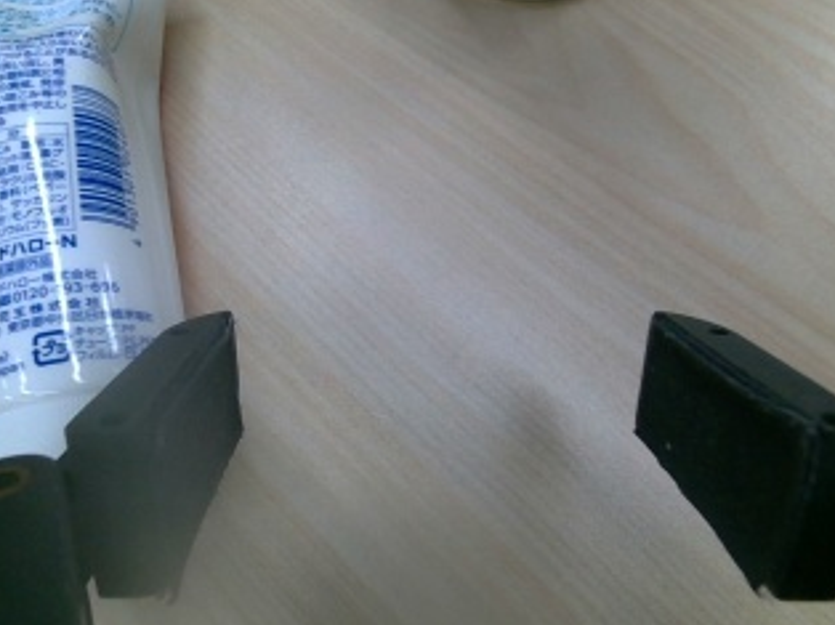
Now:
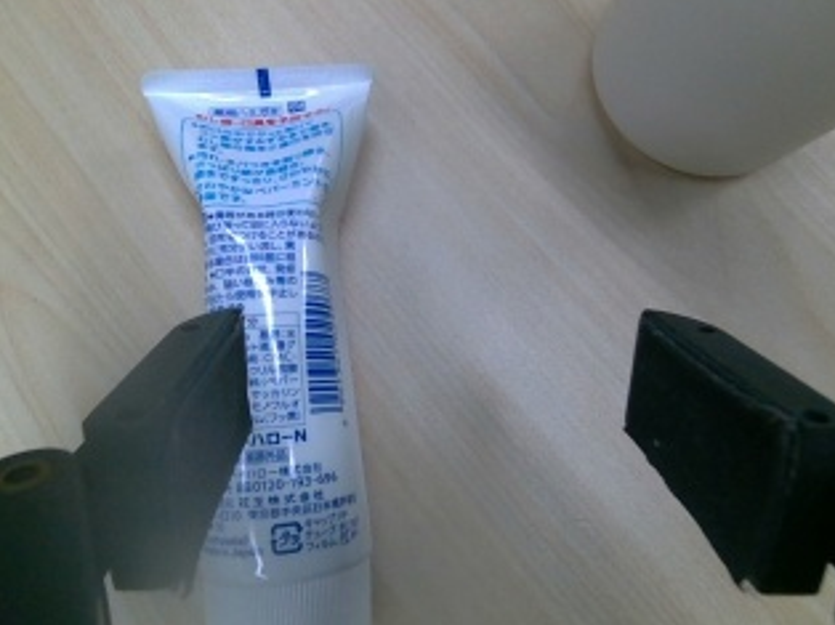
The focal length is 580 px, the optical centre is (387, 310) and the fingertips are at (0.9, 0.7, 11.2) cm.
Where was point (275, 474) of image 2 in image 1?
[37, 281]
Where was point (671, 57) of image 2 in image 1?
out of view
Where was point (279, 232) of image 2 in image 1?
[47, 51]
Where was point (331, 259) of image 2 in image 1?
[133, 97]
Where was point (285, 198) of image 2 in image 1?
[59, 24]
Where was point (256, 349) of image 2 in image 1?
[17, 159]
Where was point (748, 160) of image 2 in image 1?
out of view
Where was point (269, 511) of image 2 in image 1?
[31, 321]
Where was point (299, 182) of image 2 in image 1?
[76, 10]
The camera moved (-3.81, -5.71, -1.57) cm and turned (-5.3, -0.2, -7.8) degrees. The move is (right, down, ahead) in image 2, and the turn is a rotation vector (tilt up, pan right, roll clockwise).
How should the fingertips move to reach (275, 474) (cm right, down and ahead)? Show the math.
Match in image 1: (37, 281)
Lens distortion: small
With the camera's turn undone = (37, 281) rotated by (5.3, 0.2, 7.8) degrees = (46, 179)
Disparity in y = 179 - 474 = -295 px
Pixels from centre = 179 - 310 = -131 px
Depth = (focal length * move down - pixels from centre * move ahead) / disparity = (580 * (-5.71) - (-131) * (-1.57)) / (-295) = (-3311.8 - 205.67) / (-295) = -3517.47 / (-295) = 11.9 cm
Right of the camera = (x - centre x) * depth / focal length = (275 - 387) * 11.9 / 580 = -2.3 cm
Down from the camera = (y - centre y) * depth / focal length = (474 - 310) * 11.9 / 580 = 3.4 cm
Offset = (right, down, depth) - fingertips = (-2.3, 3.4, 11.9) - (0.9, 0.7, 11.2) = (-3.2, 2.7, 0.7) cm
Between the fingers? no
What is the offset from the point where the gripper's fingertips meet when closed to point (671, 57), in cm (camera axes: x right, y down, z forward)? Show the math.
Match in image 1: out of view, so can't triangulate
Depth by eye ~ 13.7 cm
Right of the camera = (x - centre x) * depth / focal length = (671 - 387) * 13.7 / 580 = 6.7 cm
Down from the camera = (y - centre y) * depth / focal length = (57 - 310) * 13.7 / 580 = -6.0 cm
Offset = (right, down, depth) - fingertips = (6.7, -6.0, 13.7) - (0.9, 0.7, 11.2) = (5.8, -6.7, 2.5) cm
Between the fingers? no
